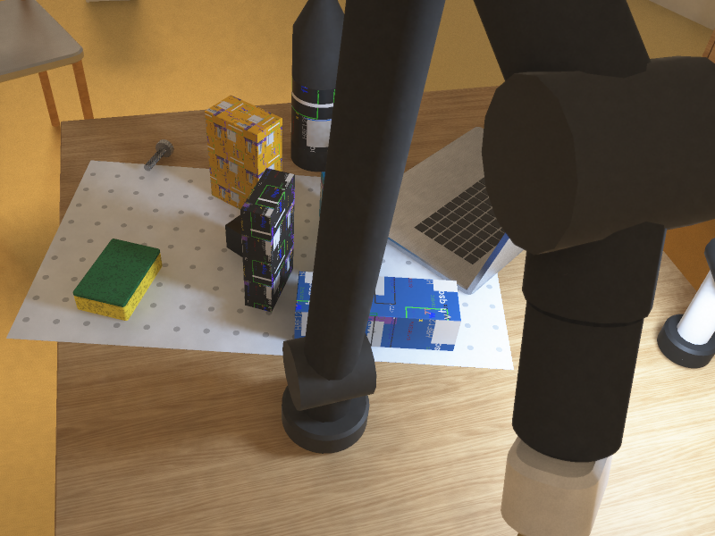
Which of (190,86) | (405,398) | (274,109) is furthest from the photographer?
(190,86)

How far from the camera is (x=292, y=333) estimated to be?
95.1 centimetres

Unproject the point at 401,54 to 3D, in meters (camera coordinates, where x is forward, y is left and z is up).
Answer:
(0.437, -0.027, 0.129)

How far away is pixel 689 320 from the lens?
93.4cm

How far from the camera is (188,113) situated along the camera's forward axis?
1.298 meters

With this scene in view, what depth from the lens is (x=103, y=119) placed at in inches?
49.85

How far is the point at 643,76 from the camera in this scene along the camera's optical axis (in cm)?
29.7

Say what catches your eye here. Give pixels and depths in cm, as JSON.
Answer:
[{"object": "sponge", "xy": [118, 280], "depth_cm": 95.0}, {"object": "bolt", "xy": [162, 151], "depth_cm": 118.1}, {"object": "box", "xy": [268, 238], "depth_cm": 88.1}]

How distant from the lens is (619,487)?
82.7 centimetres

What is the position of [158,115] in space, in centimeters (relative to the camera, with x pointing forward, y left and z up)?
(128.7, 35.5, 27.2)

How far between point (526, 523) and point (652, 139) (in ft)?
0.616

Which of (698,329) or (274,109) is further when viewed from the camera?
(274,109)

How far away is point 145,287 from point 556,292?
0.754m

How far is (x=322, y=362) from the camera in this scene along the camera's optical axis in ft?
2.399

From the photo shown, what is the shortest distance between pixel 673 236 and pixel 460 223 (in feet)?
5.039

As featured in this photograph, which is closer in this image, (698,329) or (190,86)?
(698,329)

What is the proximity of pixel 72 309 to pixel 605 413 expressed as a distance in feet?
2.586

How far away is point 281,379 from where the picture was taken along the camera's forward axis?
898 millimetres
